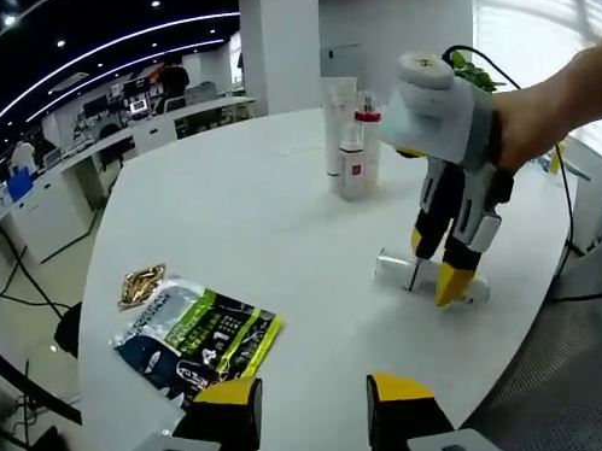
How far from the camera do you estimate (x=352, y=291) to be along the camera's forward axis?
0.785 feet

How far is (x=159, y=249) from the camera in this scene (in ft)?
1.06

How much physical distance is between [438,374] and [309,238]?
0.697ft

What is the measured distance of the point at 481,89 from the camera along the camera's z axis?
0.13m

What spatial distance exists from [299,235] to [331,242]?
0.04 meters

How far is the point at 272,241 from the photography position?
314mm

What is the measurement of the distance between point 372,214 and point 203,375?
29.2 cm

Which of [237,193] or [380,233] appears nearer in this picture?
[380,233]

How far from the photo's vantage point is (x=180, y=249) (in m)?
0.32

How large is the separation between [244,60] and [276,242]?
3.17 meters

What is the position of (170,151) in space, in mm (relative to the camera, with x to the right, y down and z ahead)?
(-464, -279, 804)

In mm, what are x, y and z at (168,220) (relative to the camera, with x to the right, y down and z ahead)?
(-223, -15, 388)

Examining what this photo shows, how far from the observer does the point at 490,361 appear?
15.3 centimetres

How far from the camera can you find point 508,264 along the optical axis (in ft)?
0.81

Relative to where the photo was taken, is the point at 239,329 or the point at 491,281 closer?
the point at 239,329

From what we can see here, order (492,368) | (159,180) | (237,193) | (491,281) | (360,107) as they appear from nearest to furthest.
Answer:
(492,368)
(491,281)
(360,107)
(237,193)
(159,180)

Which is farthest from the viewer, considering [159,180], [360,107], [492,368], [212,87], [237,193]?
[212,87]

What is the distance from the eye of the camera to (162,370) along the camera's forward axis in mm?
172

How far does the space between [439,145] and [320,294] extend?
0.17 metres

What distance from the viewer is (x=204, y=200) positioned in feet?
1.40

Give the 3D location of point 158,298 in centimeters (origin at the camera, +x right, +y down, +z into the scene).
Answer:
(-16.0, 7.6, 24.4)

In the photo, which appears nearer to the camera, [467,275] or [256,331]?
[467,275]

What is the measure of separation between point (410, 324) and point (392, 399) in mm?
144
